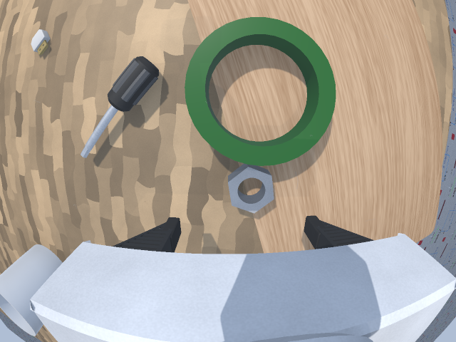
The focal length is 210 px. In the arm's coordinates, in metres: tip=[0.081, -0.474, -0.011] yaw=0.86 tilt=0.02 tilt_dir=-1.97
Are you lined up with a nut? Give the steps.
Nut: pixel (256, 198)
Going straight down, the gripper lands at: (241, 199)
Offset right in the image: about 0.012 m
Offset up in the image: about 0.006 m
Image right, in the arm's axes = (cos(yaw), sin(yaw)) = (cos(0.86), sin(0.86)) = (0.652, 0.758)
Image up, in the arm's axes = (-sin(yaw), cos(yaw)) = (-0.758, 0.652)
Move = offset right * image right + offset up * image up = 0.012 * (0.652, 0.758) + 0.006 * (-0.758, 0.652) = (0.003, 0.013) m
Goal = tip + move = (0.081, -0.474) + (0.003, 0.013) = (0.084, -0.461) m
Distance to move = sqrt(0.003^2 + 0.013^2) = 0.013 m
Lined up (within 0.02 m)? 0.013 < 0.02, so yes
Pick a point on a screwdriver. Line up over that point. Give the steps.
Screwdriver: pixel (125, 94)
Going straight down, the gripper lands at: (241, 199)
Offset right in the image: about -0.083 m
Offset up in the image: about 0.087 m
Image right, in the arm's axes = (cos(yaw), sin(yaw)) = (cos(0.86), sin(0.86)) = (0.652, 0.758)
Image up, in the arm's axes = (-sin(yaw), cos(yaw)) = (-0.758, 0.652)
Move = offset right * image right + offset up * image up = -0.083 * (0.652, 0.758) + 0.087 * (-0.758, 0.652) = (-0.120, -0.006) m
Goal = tip + move = (0.081, -0.474) + (-0.120, -0.006) = (-0.039, -0.480) m
Distance to move = sqrt((-0.120)^2 + (-0.006)^2) = 0.120 m
Already lined up (within 0.02 m)? 0.120 >= 0.02, so no
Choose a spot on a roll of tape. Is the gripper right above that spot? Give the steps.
Roll of tape: pixel (304, 60)
Going straight down, the gripper lands at: (241, 199)
Offset right in the image: about 0.042 m
Offset up in the image: about 0.110 m
Image right, in the arm's axes = (cos(yaw), sin(yaw)) = (cos(0.86), sin(0.86)) = (0.652, 0.758)
Image up, in the arm's axes = (-sin(yaw), cos(yaw)) = (-0.758, 0.652)
Move = offset right * image right + offset up * image up = 0.042 * (0.652, 0.758) + 0.110 * (-0.758, 0.652) = (-0.056, 0.104) m
Goal = tip + move = (0.081, -0.474) + (-0.056, 0.104) = (0.025, -0.370) m
Distance to move = sqrt((-0.056)^2 + 0.104^2) = 0.118 m
Lined up (within 0.02 m)? 0.118 >= 0.02, so no
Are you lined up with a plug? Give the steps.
Plug: pixel (40, 41)
Going straight down, the gripper lands at: (241, 199)
Offset right in the image: about -0.201 m
Offset up in the image: about 0.162 m
Image right, in the arm's axes = (cos(yaw), sin(yaw)) = (cos(0.86), sin(0.86)) = (0.652, 0.758)
Image up, in the arm's axes = (-sin(yaw), cos(yaw)) = (-0.758, 0.652)
Move = offset right * image right + offset up * image up = -0.201 * (0.652, 0.758) + 0.162 * (-0.758, 0.652) = (-0.254, -0.047) m
Goal = tip + move = (0.081, -0.474) + (-0.254, -0.047) = (-0.173, -0.521) m
Distance to move = sqrt((-0.254)^2 + (-0.047)^2) = 0.258 m
Lined up (within 0.02 m)? 0.258 >= 0.02, so no
